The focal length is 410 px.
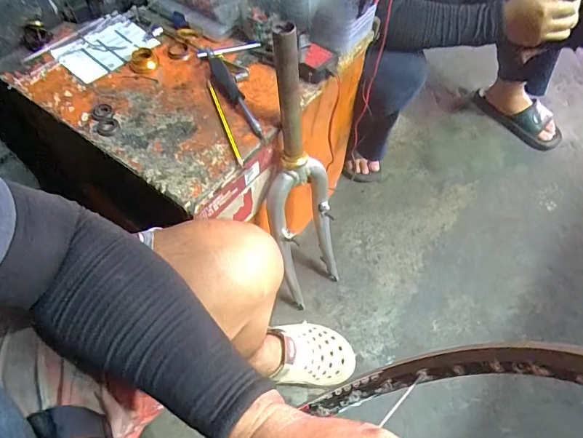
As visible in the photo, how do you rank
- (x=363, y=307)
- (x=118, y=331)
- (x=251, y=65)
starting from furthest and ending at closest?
(x=363, y=307) > (x=251, y=65) > (x=118, y=331)

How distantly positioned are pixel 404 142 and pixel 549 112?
438 millimetres

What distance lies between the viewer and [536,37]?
67.0 cm

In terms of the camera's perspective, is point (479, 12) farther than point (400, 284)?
No

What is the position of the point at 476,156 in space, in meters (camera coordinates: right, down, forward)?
(0.528, -0.178, 1.170)

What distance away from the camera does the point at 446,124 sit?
1.24m

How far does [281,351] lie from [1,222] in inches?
24.36

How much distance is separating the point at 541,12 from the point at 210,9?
519 mm

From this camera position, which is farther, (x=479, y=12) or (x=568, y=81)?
(x=568, y=81)

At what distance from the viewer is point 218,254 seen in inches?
15.57

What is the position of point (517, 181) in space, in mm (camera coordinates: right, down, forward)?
(621, -103, 1124)

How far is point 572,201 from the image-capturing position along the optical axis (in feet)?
3.67

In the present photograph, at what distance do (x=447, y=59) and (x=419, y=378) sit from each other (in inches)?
45.71

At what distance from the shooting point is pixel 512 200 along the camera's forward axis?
1082 millimetres

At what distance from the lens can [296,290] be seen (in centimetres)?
90.0

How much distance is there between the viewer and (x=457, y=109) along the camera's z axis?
1.33 metres

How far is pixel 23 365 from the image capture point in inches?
15.36

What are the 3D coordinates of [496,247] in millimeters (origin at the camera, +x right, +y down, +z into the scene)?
(507, 71, 1012)

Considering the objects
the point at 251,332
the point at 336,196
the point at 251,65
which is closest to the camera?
the point at 251,332

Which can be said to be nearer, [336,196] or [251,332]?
[251,332]

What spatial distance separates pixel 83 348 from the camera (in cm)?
31.9

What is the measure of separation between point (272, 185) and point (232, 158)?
0.12 m

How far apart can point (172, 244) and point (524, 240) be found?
934 mm
